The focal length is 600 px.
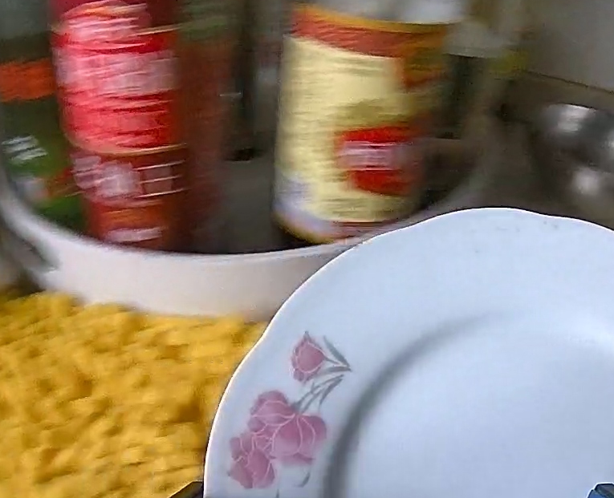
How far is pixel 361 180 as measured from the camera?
229mm

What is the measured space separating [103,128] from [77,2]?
48 millimetres

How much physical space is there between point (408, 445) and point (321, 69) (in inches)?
5.23

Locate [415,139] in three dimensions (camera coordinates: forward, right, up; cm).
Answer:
(22.4, 4.0, 4.2)

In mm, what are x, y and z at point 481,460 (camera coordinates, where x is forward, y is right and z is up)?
(130, 41, -50)

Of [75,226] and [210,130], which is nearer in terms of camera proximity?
[210,130]

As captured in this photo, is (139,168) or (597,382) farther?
(139,168)

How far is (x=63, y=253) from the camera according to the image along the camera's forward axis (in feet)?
0.802

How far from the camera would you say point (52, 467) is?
20.0cm

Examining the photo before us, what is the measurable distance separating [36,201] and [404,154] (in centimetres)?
17.1

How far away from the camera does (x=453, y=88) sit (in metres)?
0.264

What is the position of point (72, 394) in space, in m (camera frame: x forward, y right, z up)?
(0.223, -0.096, -0.054)

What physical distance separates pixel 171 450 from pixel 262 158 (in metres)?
0.206

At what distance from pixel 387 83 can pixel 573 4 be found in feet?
1.017

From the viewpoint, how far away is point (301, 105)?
220mm

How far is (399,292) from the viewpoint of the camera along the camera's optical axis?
142 millimetres

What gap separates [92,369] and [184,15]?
13.8 cm

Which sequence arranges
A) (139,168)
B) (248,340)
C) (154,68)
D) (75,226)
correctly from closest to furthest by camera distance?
(154,68), (139,168), (248,340), (75,226)

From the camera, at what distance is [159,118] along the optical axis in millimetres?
201

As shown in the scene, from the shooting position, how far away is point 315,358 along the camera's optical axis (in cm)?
13.4

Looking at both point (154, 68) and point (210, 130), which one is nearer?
point (154, 68)

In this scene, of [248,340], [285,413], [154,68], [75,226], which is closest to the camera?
[285,413]

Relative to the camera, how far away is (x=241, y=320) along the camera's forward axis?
241 millimetres
